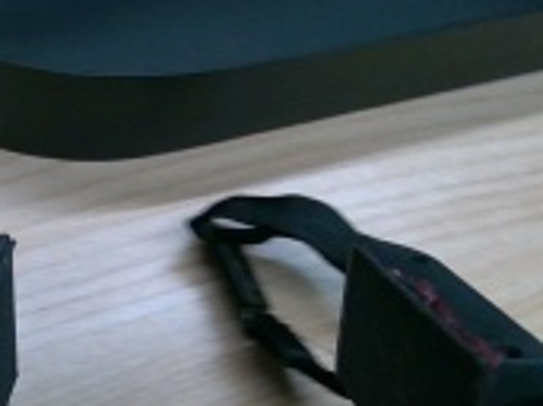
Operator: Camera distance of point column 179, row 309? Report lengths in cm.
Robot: 15.1 cm
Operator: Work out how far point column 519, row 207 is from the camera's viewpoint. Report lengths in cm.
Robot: 20.0 cm
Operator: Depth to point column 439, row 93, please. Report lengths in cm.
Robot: 21.5 cm
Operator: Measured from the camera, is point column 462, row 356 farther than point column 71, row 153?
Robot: No
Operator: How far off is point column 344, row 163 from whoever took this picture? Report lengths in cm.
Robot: 18.9 cm
